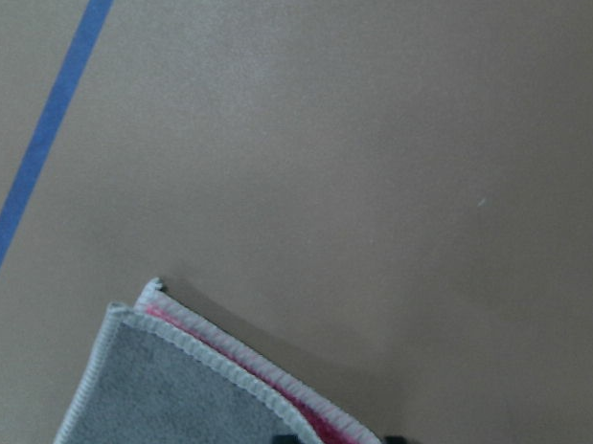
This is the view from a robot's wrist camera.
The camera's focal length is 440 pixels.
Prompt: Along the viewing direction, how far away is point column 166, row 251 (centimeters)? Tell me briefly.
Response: The distance between the lens and point column 166, row 251 is 17.7 cm.

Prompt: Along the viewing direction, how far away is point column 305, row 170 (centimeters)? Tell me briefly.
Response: The distance between the lens and point column 305, row 170 is 16.3 cm.

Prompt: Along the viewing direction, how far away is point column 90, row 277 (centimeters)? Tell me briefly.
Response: The distance between the lens and point column 90, row 277 is 18.5 cm.

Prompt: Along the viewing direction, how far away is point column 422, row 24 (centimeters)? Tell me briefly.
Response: The distance between the lens and point column 422, row 24 is 15.2 cm.

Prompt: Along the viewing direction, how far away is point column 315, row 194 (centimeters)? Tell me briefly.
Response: The distance between the lens and point column 315, row 194 is 16.3 cm.

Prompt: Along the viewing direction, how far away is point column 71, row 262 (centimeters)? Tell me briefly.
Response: The distance between the lens and point column 71, row 262 is 18.7 cm.

